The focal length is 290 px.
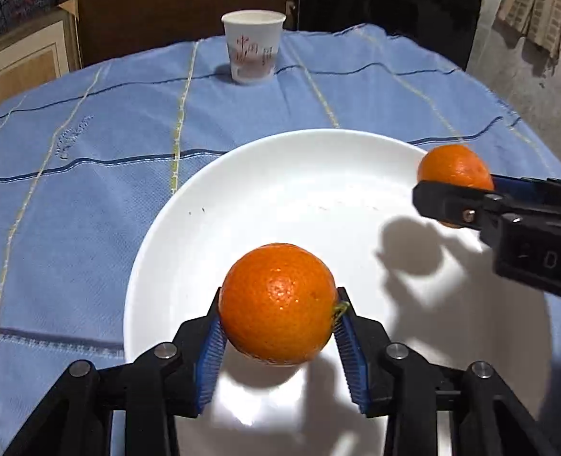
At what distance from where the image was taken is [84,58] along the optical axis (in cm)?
81.4

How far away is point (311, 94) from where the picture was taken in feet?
1.028

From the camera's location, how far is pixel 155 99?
298 millimetres

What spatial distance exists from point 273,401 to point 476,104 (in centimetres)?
45.1

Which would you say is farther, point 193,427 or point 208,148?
point 208,148

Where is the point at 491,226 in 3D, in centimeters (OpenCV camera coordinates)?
(7.7, 0.0, 8.8)

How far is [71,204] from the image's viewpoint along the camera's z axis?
0.652ft

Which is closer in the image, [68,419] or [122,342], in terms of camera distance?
[68,419]

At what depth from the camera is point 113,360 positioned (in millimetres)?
136

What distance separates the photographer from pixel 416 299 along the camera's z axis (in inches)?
6.53

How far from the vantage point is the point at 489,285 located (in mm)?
170

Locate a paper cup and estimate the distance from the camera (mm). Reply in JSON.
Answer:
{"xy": [253, 44], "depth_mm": 276}

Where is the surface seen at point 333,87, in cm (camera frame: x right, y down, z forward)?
(6.6, -17.3, 32.9)

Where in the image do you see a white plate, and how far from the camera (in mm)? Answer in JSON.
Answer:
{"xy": [284, 194], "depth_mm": 198}

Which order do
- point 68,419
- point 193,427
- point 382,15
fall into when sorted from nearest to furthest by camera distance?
point 68,419 < point 193,427 < point 382,15

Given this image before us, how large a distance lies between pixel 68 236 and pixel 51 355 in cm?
9.1

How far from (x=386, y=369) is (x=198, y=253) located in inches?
4.72

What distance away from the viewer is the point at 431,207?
0.128m

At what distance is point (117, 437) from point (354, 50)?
1.754 feet
